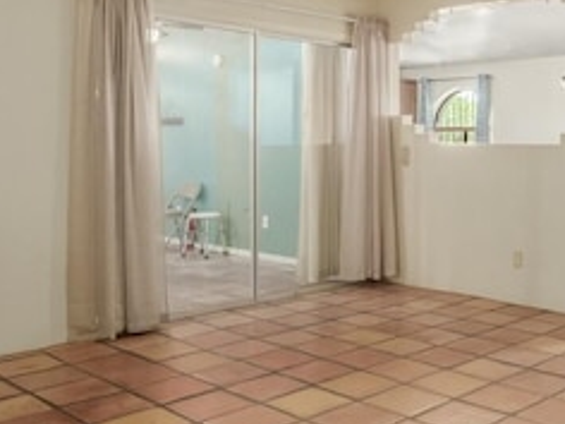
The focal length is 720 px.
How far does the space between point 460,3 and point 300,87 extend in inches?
58.0

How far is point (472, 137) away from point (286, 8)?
5.89 metres

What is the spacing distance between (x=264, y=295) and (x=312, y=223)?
2.45ft

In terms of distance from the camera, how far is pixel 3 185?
4.34 metres

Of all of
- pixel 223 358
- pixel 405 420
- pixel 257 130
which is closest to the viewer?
pixel 405 420

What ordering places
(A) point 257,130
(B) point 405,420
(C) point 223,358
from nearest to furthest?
(B) point 405,420 < (C) point 223,358 < (A) point 257,130

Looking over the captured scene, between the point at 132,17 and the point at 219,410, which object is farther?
the point at 132,17

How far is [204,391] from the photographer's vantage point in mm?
3562

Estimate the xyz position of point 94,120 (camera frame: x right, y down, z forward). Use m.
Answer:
(-1.08, -0.56, 4.50)

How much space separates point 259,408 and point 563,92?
764 centimetres

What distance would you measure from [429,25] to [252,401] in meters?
3.49

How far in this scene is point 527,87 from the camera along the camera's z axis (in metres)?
9.70

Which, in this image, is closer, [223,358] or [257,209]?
[223,358]

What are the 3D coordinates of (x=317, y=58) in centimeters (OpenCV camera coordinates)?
(30, -125, 579)

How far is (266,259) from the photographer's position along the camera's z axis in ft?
20.0

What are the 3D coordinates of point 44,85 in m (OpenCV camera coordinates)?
(-1.34, -0.75, 4.41)

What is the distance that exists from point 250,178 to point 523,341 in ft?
7.86

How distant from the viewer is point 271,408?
328 cm

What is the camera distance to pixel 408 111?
610 cm

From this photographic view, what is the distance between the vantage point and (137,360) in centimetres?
416

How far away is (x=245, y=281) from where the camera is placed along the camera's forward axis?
5.84m

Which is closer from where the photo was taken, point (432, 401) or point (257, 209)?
point (432, 401)

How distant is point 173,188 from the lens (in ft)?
21.7
